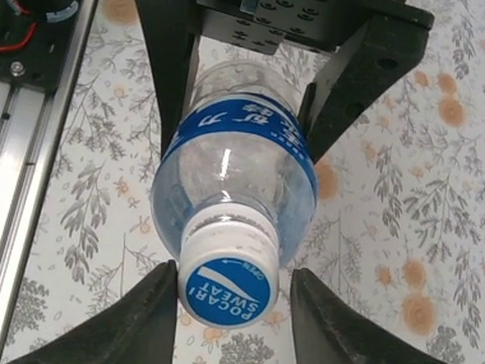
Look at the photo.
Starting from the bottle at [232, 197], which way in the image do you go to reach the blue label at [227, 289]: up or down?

down

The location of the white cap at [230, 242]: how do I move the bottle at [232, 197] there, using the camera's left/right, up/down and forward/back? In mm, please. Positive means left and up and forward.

0, -13, -19

